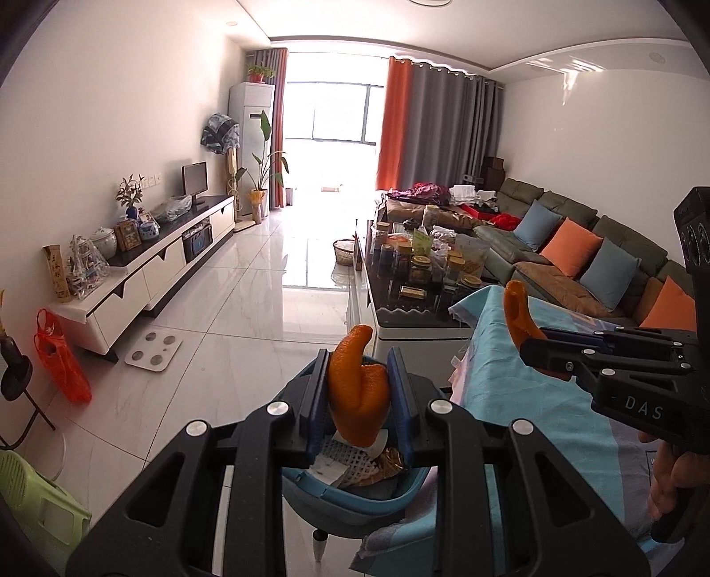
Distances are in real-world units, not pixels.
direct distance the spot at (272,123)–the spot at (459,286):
3.17 m
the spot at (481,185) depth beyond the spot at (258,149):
0.55 m
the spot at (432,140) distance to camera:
3.30 m
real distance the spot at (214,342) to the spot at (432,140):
3.57 m
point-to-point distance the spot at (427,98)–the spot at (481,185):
1.45 m
